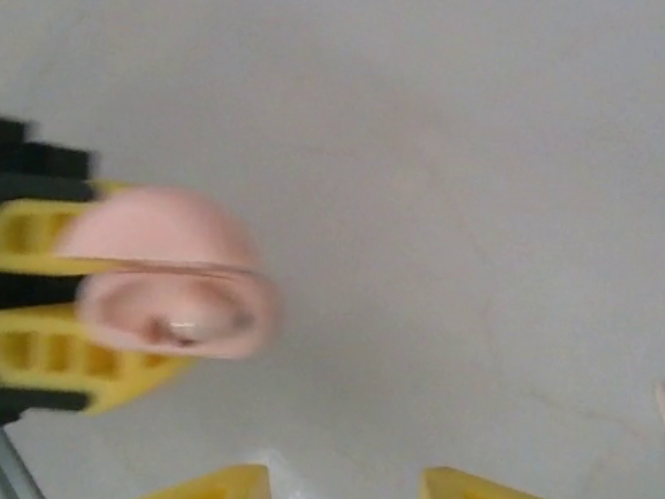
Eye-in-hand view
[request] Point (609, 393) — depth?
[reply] 23.4 centimeters
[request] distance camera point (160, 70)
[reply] 41.3 centimeters
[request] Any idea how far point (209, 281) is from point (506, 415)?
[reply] 15.5 centimeters
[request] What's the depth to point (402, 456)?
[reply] 26.6 centimeters
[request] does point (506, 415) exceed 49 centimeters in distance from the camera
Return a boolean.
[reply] false
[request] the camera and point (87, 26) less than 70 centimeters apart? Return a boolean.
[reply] true
